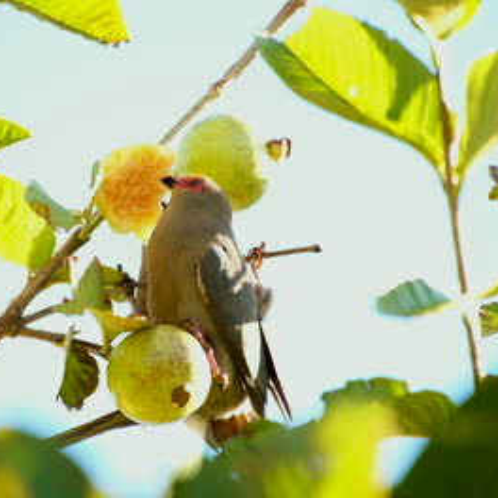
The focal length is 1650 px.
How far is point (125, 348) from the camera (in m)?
1.200
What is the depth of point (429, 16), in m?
0.818
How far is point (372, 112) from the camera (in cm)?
81.7
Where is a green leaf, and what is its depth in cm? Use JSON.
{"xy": [361, 78], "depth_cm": 81.9}
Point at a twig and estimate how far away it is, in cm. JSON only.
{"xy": [453, 212], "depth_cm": 79.3}
